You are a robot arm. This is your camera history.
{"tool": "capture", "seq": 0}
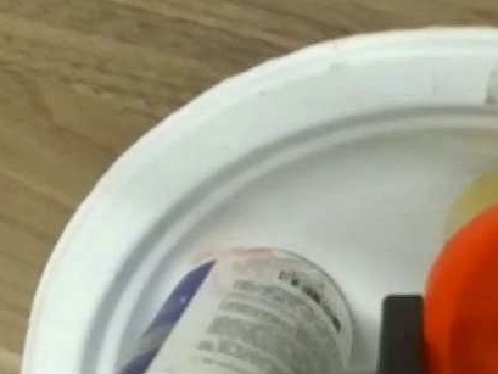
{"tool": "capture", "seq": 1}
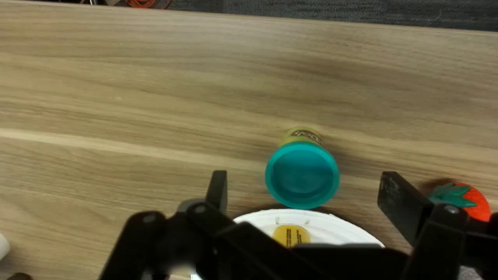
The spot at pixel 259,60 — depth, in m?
It's 0.224 meters away.
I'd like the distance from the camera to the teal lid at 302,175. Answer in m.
Roughly 0.201 meters from the viewpoint.
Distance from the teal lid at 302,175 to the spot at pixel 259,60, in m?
0.095 meters
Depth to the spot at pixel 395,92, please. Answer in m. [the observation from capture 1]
Approximately 0.216 meters.
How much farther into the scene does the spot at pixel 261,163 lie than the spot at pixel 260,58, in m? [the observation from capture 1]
Looks like 0.035 meters.
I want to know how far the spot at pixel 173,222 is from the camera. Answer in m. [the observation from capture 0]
Maybe 0.204 meters.
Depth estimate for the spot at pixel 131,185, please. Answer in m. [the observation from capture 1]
It's about 0.293 meters away.
